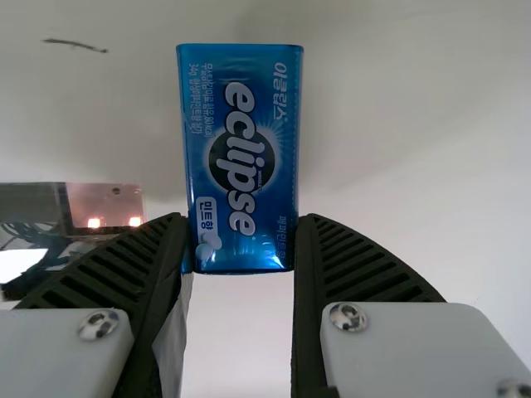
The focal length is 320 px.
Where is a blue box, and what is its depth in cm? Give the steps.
Location: (274, 158)
Edge pixels: (239, 44), (239, 274)
Apparent span = 274 − 44 = 230 px
Real span ≈ 7.7 cm
Distance = focal length × real span ÷ apparent span = 320 × 7.7 ÷ 230 = 10.7 cm
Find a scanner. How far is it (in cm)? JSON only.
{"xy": [104, 204], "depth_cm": 14.2}
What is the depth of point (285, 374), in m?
0.19
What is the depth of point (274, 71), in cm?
10.1
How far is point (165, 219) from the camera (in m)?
0.12
